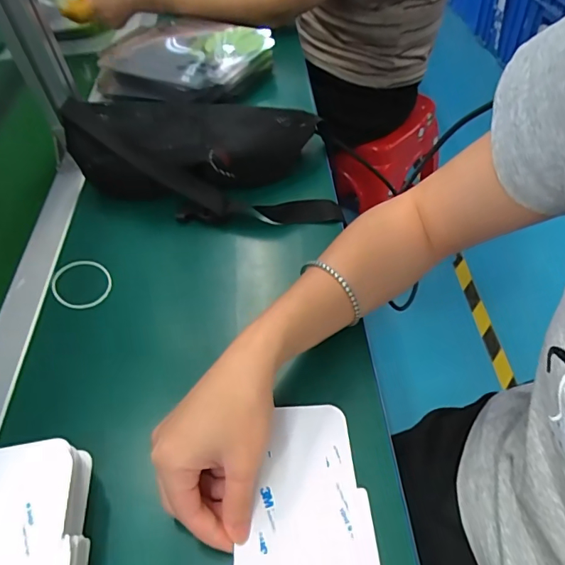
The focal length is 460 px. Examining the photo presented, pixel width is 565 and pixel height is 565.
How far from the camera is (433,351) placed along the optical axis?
1110mm

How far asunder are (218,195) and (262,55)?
29.2 centimetres

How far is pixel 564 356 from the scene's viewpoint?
25.1cm

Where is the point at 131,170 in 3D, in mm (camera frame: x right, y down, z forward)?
(-158, -117, 475)

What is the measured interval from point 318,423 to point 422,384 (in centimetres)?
83.2

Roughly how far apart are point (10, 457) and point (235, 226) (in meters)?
0.28

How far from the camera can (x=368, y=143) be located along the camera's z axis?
38.32 inches

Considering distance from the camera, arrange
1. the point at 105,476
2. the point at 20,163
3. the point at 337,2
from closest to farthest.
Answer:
the point at 105,476, the point at 337,2, the point at 20,163

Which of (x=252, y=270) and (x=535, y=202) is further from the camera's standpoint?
(x=252, y=270)

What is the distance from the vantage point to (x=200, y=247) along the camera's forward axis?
467 millimetres

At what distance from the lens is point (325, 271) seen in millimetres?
342

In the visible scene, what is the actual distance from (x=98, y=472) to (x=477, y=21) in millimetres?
2357

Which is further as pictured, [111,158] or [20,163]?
[20,163]

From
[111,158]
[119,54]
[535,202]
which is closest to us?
[535,202]

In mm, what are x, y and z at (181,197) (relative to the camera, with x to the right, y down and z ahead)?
(-104, -88, 472)

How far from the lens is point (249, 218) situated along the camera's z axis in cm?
48.4

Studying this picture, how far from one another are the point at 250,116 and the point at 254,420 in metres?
0.37

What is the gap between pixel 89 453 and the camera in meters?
0.34

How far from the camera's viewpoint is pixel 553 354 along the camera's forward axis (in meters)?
0.26

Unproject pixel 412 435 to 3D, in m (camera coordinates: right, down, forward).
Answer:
(0.146, 0.172, 0.516)

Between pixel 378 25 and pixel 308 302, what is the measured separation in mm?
726

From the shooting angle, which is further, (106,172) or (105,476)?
(106,172)

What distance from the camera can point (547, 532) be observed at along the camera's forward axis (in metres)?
0.30
